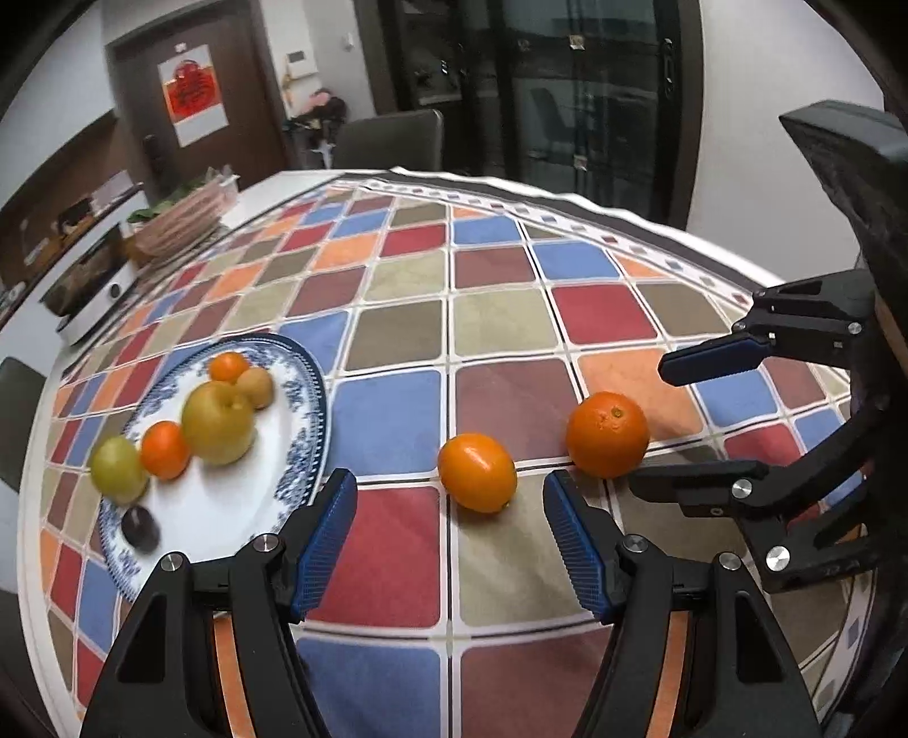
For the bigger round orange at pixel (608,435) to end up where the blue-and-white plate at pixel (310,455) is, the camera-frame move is 13.8 cm left, 1.5 cm down and 3.3 cm forward.
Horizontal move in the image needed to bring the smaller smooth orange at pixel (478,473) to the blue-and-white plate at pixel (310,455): left.
